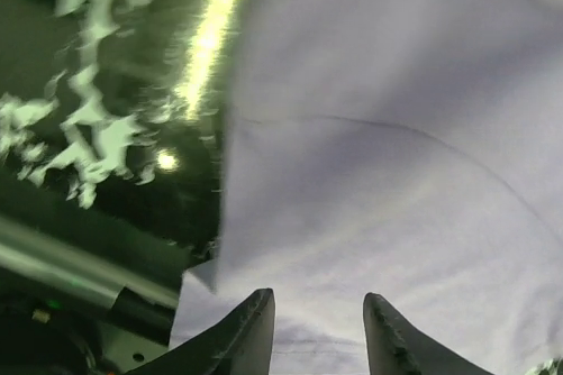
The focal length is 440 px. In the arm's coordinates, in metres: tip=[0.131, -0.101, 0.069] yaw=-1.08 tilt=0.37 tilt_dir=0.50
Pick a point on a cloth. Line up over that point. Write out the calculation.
Cloth: at (453, 147)
Where the gripper would land: (320, 228)
Gap right in the image ~ 0.056 m
Gap up in the image ~ 0.039 m
Image right, in the arm's axes = (cos(yaw), sin(yaw)) = (cos(-1.08), sin(-1.08)) = (0.471, -0.882)
Image up, in the arm's axes = (-sin(yaw), cos(yaw)) = (0.882, 0.471)
Move = gap right * image right + gap up * image up = 0.056 * (0.471, -0.882) + 0.039 * (0.882, 0.471) = (0.061, -0.031) m
Target = tip + move = (0.131, -0.101) + (0.061, -0.031) = (0.192, -0.132) m
Length of the move = sqrt(0.061**2 + (-0.031)**2) = 0.068 m
Lined up already (within 0.02 m)? 0.068 >= 0.02, so no
